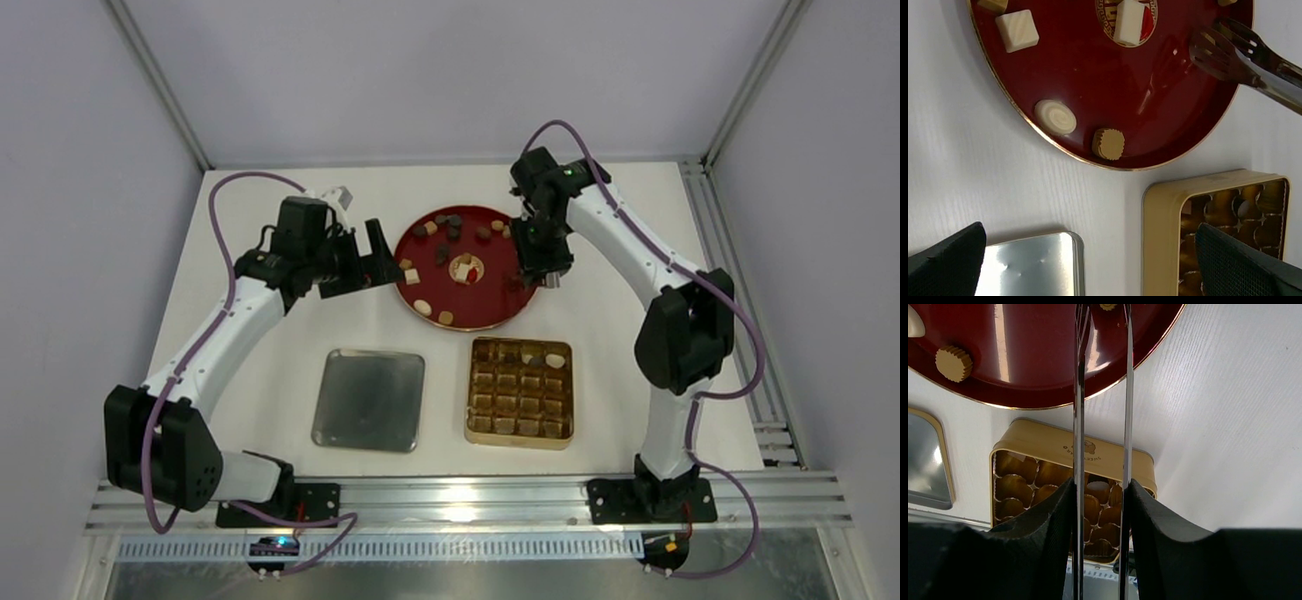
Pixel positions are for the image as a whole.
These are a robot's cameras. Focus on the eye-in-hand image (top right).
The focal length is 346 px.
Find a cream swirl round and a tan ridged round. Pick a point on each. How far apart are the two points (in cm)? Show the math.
Cream swirl round: pixel (1056, 116), depth ≈ 29.1 cm
Tan ridged round: pixel (1109, 144), depth ≈ 31.4 cm
Offset across the image ≈ 5.0 cm
Depth offset = 31.4 - 29.1 = 2.3 cm
Total distance = √(offset across the image² + depth offset²) = √(5.0² + 2.3²) = 5.5 cm
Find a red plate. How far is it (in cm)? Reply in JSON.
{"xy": [1097, 81], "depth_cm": 31.7}
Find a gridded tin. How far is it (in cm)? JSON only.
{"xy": [1160, 239], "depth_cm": 35.6}
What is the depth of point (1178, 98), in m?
0.369
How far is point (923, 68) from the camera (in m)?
0.248
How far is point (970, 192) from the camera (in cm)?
28.0
